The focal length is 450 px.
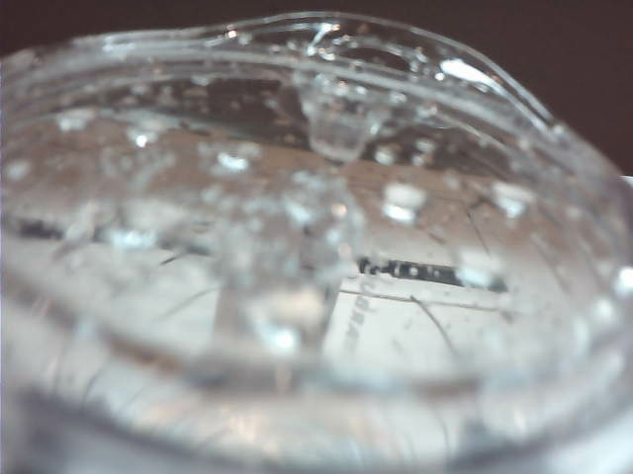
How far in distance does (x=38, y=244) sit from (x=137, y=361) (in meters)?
0.086

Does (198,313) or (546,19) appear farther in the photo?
(546,19)

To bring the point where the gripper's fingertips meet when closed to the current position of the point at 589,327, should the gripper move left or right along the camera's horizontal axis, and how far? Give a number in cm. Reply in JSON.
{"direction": "right", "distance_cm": 14.5}

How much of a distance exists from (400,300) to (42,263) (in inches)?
6.55

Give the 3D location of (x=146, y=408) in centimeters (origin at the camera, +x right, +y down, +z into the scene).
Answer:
(-6.1, 5.9, 15.6)

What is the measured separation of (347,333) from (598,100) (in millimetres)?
269

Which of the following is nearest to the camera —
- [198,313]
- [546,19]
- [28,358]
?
[28,358]

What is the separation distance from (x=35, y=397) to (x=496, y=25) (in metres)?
0.318

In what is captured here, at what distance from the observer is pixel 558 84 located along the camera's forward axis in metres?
0.320

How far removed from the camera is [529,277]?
0.255 metres

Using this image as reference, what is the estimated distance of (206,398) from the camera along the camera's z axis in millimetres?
163

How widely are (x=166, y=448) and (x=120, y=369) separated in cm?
3.8

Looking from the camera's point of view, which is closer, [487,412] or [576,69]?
[487,412]

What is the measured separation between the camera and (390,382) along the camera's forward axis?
182mm

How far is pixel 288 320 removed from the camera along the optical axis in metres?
0.200

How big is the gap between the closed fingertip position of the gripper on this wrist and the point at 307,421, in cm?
7.3

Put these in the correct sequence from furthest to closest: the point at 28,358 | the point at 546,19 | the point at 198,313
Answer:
the point at 546,19
the point at 198,313
the point at 28,358

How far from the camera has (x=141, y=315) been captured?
18.9 cm

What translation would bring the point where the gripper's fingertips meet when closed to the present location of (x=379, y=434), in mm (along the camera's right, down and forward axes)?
(29, 33, 68)

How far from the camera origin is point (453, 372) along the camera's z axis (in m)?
0.193

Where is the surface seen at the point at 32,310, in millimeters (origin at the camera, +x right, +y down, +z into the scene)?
(-117, 29, 181)

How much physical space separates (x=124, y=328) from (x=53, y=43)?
0.726 feet

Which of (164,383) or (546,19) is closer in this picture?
(164,383)

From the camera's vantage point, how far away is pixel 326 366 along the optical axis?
0.183 m

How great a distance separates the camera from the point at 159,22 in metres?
0.290

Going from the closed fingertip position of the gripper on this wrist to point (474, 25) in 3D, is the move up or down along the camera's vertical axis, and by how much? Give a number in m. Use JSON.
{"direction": "up", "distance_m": 0.177}

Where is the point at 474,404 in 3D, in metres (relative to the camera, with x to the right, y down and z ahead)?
(0.060, 0.067, 0.181)
